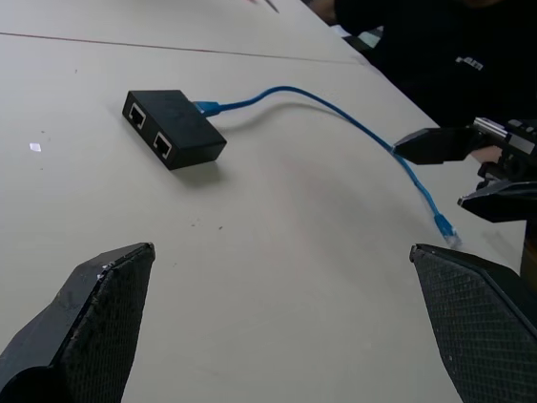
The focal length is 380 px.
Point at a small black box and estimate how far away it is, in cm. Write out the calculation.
Position in the image: (165, 118)
Edges: (141, 91), (203, 161)
Size in pixels = √((203 - 141)² + (161 - 91)²) = 94 px
Real size ≈ 6.0 cm
Distance from the camera = focal length · real size / size in pixels = 380 · 6.0 / 94 = 24.3 cm
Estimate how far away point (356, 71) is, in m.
0.655
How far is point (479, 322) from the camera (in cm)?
7.3
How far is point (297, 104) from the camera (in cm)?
39.1
